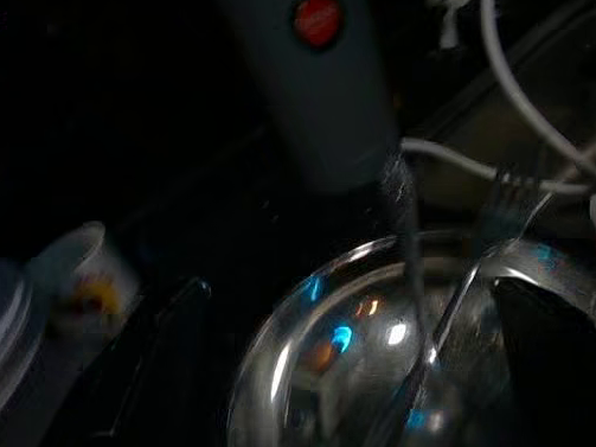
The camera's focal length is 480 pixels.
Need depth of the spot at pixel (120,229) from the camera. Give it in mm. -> 492
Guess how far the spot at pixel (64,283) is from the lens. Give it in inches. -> 15.8
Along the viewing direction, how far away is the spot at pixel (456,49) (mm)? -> 619
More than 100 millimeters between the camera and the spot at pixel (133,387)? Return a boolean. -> false
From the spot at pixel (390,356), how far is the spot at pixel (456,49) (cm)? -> 53.4
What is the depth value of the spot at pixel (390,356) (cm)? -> 19.8
